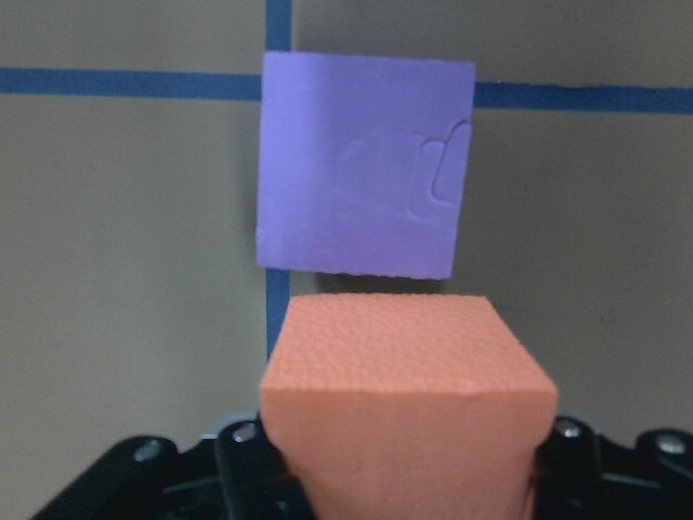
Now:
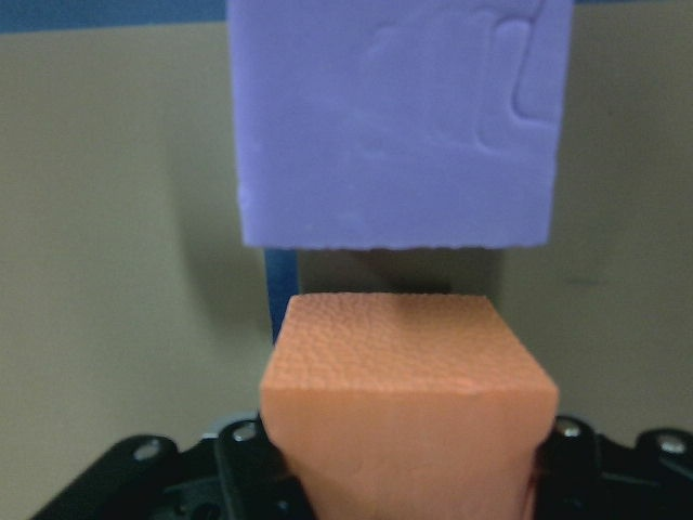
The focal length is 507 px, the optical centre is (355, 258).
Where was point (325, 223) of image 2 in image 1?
[310, 255]
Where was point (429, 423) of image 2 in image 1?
moved
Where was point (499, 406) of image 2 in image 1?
moved
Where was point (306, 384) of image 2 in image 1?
moved
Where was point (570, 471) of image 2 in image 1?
on the gripper
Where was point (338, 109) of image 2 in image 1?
[323, 185]
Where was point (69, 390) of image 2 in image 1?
[106, 363]
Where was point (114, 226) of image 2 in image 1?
[155, 241]
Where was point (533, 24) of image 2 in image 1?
[446, 144]
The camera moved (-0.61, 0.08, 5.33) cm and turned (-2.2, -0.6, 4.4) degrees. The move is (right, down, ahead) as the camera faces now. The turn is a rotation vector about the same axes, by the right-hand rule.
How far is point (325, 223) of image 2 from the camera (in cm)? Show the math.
Match in image 1: (310, 255)
Lens distortion: small
Corrected for the turn = (310, 255) rotated by (2.2, 0.6, -4.4) degrees = (314, 239)
Shift in y = 239 - 223 = 16 px
Pixels from centre = 239 - 258 = -19 px
Depth = (focal length × move down - pixels from centre × move ahead) / shift = (507 × 0.08 - (-19) × 5.33) / 16 = (40.56 - (-101.27)) / 16 = 141.83 / 16 = 8.9 cm
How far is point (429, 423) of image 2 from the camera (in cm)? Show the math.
Match in image 1: it moved, so can't triangulate
Depth ≈ 10.3 cm
